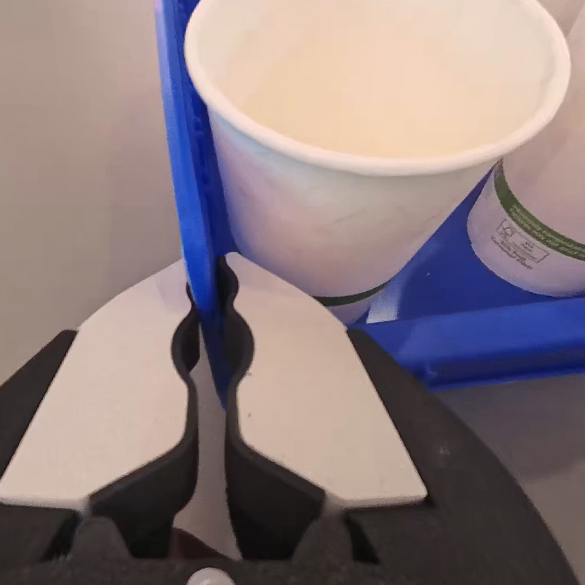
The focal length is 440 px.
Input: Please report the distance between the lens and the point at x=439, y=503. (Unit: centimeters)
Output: Its depth is about 6.7 centimeters.
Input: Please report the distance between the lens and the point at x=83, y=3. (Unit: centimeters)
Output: Its depth is about 37.8 centimeters.
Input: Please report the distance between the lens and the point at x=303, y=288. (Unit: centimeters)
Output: Its depth is about 14.9 centimeters.
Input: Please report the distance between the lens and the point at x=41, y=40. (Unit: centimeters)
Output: Its depth is about 34.5 centimeters.
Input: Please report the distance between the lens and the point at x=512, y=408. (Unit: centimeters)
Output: Its depth is about 20.6 centimeters.
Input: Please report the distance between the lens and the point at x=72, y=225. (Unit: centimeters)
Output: Its depth is about 24.2 centimeters.
